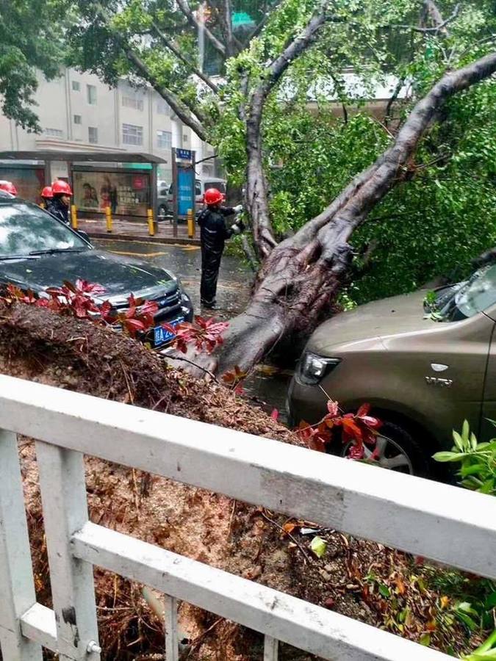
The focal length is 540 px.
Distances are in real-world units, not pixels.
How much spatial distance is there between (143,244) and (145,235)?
140 cm

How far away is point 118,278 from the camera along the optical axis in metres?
5.25

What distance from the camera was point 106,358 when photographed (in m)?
2.20

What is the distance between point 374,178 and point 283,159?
6.80 ft

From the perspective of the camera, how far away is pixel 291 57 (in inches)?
235

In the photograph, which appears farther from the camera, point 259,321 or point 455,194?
point 455,194

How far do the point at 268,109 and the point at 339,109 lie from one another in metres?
3.72

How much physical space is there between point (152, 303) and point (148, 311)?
151 mm

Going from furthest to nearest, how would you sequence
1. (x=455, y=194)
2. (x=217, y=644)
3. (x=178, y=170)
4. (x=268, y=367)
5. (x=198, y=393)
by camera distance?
(x=178, y=170) → (x=268, y=367) → (x=455, y=194) → (x=198, y=393) → (x=217, y=644)

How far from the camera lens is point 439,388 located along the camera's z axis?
2.96 meters

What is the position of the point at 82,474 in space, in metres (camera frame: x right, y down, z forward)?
(-0.34, 0.29, 1.11)

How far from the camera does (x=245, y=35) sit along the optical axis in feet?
60.0

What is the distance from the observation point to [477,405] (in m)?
2.92

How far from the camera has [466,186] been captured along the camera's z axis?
206 inches

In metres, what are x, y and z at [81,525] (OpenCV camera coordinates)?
(-0.34, 0.40, 1.10)

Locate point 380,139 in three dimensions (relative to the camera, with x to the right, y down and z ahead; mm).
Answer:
(1440, -2083, 5926)

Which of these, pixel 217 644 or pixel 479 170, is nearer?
pixel 217 644

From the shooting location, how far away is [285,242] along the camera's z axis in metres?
4.75

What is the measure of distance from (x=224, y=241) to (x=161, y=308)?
3.89 metres

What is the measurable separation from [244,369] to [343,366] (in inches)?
23.3

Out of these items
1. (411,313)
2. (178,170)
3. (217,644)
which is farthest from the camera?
(178,170)

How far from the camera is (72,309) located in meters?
2.53

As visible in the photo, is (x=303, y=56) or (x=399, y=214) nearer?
(x=399, y=214)
